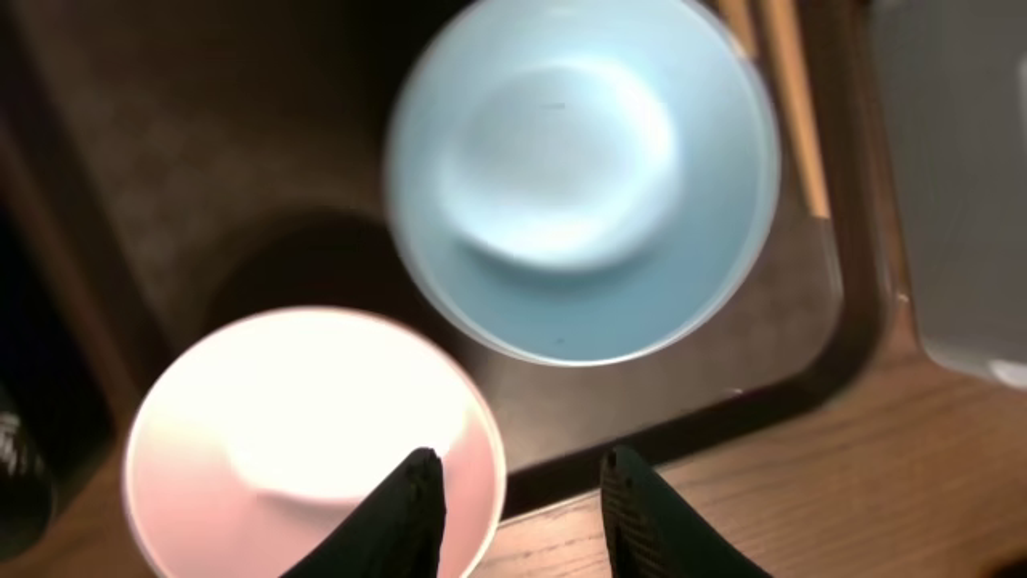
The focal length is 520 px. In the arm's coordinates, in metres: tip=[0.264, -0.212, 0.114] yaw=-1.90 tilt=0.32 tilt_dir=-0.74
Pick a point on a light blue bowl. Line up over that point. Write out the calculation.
Light blue bowl: pixel (583, 167)
Going straight down, the gripper lands at: (481, 347)
Gap right in the picture ≈ 0.042 m
Gap up in the picture ≈ 0.063 m
Picture right, in the arm's axes = (cos(yaw), sin(yaw)) = (cos(-1.90), sin(-1.90)) = (-0.323, -0.946)
Picture up, in the arm's axes = (-sin(yaw), cos(yaw)) = (0.946, -0.323)
Move = gap right * picture right + gap up * picture up = 0.042 * (-0.323, -0.946) + 0.063 * (0.946, -0.323) = (0.046, -0.060) m
New position = tip + move = (0.264, -0.212) + (0.046, -0.060) = (0.310, -0.272) m
Length of the move = sqrt(0.046^2 + (-0.060)^2) = 0.076 m
Lined up already (within 0.02 m)? 0.076 >= 0.02, so no
